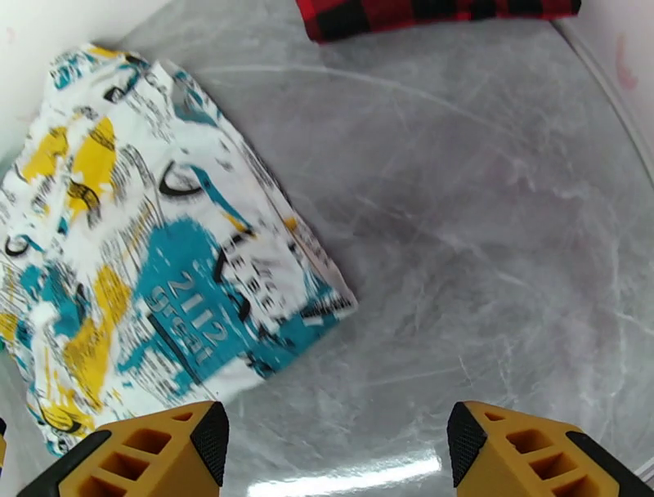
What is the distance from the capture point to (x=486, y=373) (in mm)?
191

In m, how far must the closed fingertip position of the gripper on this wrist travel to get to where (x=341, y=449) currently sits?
0.144

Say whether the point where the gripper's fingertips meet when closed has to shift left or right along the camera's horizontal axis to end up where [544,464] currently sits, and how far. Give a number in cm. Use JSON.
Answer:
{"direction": "right", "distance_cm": 4.5}

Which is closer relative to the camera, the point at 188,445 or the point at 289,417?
the point at 188,445

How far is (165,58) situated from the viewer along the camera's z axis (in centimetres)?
31.9

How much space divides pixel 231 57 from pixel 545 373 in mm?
374

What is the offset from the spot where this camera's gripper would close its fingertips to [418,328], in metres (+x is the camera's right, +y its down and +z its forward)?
(0.048, -0.001, 0.117)

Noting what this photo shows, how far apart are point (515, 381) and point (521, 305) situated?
0.049 m

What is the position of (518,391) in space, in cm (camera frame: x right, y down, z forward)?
(11.6, 9.0, 18.3)

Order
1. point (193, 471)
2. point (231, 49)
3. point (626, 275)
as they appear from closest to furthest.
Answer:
point (193, 471), point (626, 275), point (231, 49)

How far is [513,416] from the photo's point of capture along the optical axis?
7.4 cm

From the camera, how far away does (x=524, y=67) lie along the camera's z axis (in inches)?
8.40

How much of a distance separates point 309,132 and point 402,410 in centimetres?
20.7

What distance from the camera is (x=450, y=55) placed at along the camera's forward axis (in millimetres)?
231

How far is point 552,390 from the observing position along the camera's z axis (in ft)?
0.579

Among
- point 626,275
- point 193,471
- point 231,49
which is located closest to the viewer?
point 193,471

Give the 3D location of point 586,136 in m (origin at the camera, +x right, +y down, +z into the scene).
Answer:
(0.188, -0.086, 0.194)

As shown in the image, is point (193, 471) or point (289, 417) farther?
point (289, 417)

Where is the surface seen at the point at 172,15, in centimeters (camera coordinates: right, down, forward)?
(-22.7, -32.4, 34.0)

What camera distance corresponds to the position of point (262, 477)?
0.215 meters

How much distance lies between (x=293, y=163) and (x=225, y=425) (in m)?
0.196

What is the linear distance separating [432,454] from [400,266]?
0.128 metres

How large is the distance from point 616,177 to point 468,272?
0.145m

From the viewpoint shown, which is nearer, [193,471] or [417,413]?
[193,471]

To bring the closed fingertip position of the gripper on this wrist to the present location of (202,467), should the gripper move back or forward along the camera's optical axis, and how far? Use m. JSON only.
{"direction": "back", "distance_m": 0.021}

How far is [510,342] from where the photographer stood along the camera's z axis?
0.190 m

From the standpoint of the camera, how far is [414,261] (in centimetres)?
21.4
